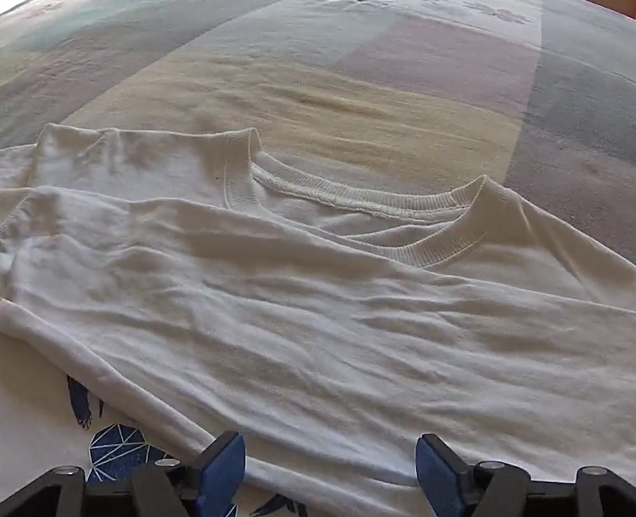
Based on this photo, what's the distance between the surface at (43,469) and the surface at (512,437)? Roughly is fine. Approx. 19 cm
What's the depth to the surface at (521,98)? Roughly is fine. Approx. 37 cm
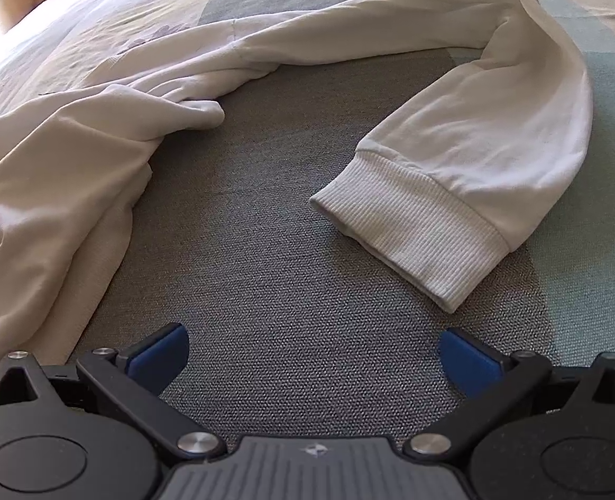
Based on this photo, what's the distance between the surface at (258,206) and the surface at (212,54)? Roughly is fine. Approx. 13 cm
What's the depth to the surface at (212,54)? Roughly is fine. Approx. 25 cm
